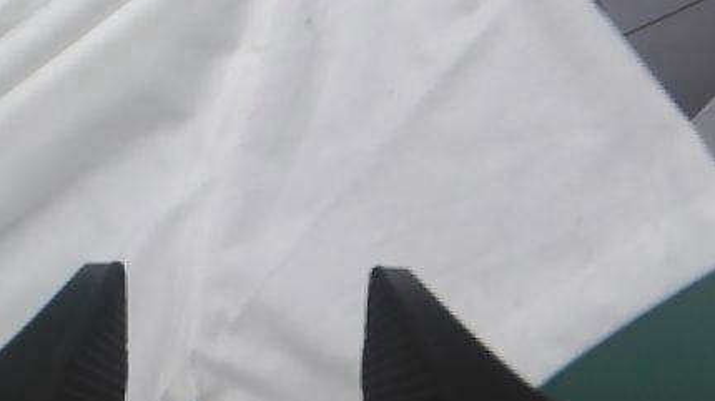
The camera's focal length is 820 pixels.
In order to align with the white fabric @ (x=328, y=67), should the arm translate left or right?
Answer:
right
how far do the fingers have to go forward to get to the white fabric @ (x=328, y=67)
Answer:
Roughly 6.8 inches.
